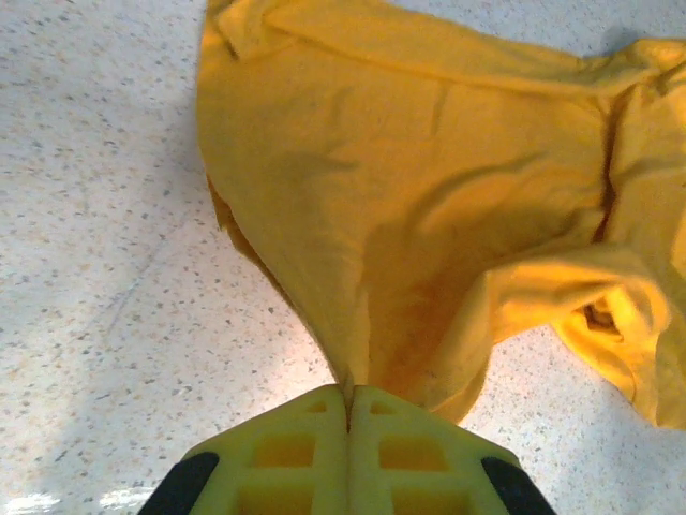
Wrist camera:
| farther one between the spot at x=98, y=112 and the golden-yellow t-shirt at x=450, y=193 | The golden-yellow t-shirt at x=450, y=193 |
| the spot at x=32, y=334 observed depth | 221 mm |
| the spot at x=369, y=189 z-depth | 301 mm |
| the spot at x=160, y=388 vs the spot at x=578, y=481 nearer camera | The spot at x=160, y=388 |
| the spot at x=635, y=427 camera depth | 395 mm |
